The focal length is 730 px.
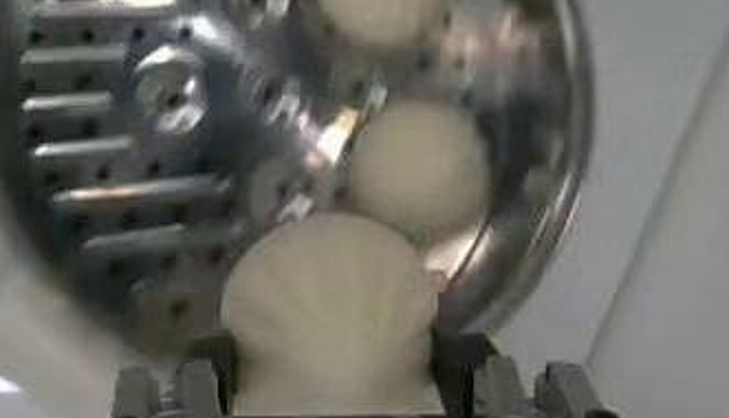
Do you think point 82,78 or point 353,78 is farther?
point 353,78

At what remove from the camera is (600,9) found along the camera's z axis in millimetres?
658

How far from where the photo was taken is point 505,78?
411 millimetres

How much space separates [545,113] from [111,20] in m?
0.227

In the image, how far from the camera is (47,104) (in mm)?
333

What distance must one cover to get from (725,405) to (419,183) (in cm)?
26.4

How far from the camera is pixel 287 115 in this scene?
38.0 centimetres

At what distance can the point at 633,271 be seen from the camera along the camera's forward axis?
2.068ft

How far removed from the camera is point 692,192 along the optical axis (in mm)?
634

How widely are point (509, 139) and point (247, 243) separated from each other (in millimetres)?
151

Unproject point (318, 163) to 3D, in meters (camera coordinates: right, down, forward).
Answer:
(-0.025, -0.024, 0.384)

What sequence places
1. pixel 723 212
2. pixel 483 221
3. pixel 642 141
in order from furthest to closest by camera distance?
pixel 642 141
pixel 723 212
pixel 483 221

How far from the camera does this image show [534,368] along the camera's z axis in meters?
0.582

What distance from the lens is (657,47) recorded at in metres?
0.678

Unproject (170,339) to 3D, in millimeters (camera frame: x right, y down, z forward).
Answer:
(-94, 63, 345)

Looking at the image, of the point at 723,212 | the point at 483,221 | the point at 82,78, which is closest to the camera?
the point at 82,78

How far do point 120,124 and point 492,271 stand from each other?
0.195 m

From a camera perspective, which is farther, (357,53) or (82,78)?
(357,53)

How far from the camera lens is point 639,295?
2.007 ft

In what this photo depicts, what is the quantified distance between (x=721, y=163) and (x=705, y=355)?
0.189 metres

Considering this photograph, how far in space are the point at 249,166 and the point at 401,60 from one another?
10.8cm

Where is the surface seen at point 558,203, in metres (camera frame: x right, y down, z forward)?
(0.092, -0.003, 0.358)

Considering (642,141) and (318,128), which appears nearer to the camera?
(318,128)
